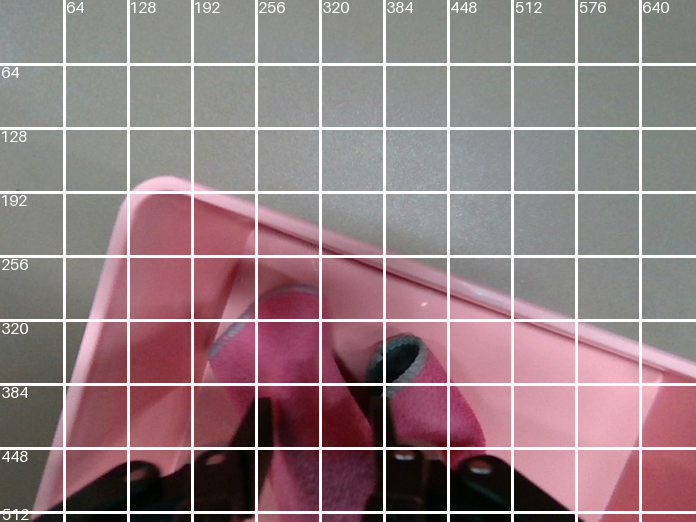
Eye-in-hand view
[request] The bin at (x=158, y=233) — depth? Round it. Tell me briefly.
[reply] Relative to the camera, the bin at (x=158, y=233) sits at a depth of 13 cm.
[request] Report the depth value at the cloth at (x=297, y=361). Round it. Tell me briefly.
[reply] In this image, the depth of the cloth at (x=297, y=361) is roughly 17 cm.
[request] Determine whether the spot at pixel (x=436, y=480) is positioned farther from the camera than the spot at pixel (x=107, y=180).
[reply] no
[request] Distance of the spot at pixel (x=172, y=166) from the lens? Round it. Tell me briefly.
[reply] The camera sees the spot at pixel (x=172, y=166) at a depth of 22 cm.
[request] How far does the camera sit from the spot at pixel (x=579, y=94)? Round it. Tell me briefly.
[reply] The distance from the camera to the spot at pixel (x=579, y=94) is 21 cm.
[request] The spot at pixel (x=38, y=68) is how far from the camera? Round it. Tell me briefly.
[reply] The spot at pixel (x=38, y=68) lies at roughly 22 cm from the camera.
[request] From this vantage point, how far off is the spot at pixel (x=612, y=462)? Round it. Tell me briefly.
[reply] The spot at pixel (x=612, y=462) appears at a camera distance of 22 cm.
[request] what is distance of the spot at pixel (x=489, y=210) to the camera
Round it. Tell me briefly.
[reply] The spot at pixel (x=489, y=210) appears at a camera distance of 21 cm.
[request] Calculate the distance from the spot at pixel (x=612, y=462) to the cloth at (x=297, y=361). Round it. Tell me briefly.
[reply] As the crow flies, the spot at pixel (x=612, y=462) to the cloth at (x=297, y=361) is 18 cm.
